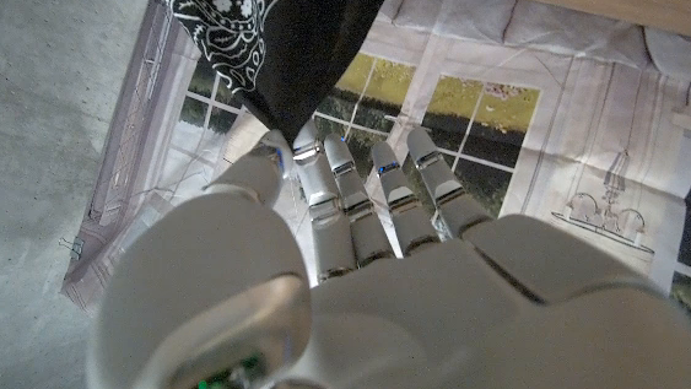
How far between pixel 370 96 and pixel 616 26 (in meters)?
0.374

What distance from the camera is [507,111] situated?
1.345ft

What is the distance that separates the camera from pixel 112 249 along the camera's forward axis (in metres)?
0.647

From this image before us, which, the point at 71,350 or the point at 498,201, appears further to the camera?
the point at 71,350

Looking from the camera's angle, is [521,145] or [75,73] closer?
[521,145]

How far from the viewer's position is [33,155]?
0.677 meters

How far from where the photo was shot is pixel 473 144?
0.410m

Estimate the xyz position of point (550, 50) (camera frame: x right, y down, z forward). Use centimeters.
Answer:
(31.1, -20.1, 41.7)

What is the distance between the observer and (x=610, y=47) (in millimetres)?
402

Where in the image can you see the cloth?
(276, 38)

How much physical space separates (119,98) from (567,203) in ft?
3.126

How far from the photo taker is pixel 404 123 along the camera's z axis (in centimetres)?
46.0

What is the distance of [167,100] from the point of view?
66.1 cm

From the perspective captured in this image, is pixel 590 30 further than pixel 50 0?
No

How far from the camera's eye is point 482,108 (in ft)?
1.387

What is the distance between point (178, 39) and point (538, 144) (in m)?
0.783

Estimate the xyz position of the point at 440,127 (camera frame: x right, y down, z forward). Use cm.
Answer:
(15.1, -9.9, 43.7)

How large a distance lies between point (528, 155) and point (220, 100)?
1.990 feet
